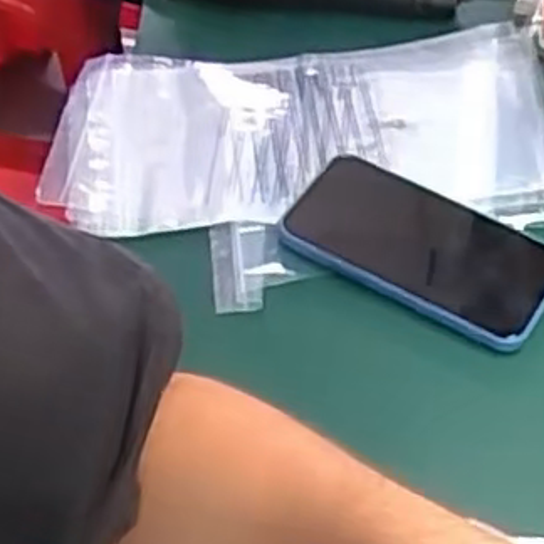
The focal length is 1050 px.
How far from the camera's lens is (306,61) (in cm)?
73.3

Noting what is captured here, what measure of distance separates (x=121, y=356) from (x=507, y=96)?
409 mm

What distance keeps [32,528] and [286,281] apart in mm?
259

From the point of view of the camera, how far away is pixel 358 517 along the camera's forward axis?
31.6 cm

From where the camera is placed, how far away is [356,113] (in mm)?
708

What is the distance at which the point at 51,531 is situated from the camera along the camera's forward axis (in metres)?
0.398

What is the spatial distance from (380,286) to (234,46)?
24.1 centimetres

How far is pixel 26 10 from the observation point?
1424 millimetres

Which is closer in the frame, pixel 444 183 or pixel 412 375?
pixel 412 375

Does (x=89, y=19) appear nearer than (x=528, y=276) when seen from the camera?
No

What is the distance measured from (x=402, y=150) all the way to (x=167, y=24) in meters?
0.204

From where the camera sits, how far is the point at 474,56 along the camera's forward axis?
735mm

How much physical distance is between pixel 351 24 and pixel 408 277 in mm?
241

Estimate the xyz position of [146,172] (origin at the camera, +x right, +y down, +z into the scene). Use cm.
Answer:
(-7.9, -6.3, 67.4)

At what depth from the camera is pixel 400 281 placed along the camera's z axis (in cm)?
60.5

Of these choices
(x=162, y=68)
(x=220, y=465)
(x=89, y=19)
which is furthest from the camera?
(x=89, y=19)

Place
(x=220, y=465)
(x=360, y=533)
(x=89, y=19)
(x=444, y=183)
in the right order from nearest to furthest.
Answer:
1. (x=360, y=533)
2. (x=220, y=465)
3. (x=444, y=183)
4. (x=89, y=19)

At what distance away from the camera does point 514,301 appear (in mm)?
586

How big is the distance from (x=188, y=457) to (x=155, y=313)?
0.219 ft

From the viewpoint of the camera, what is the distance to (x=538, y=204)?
0.643 meters

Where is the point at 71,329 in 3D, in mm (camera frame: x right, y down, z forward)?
(-74, 22, 392)

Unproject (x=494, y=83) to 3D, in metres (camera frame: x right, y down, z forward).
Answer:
(0.154, -0.131, 0.723)
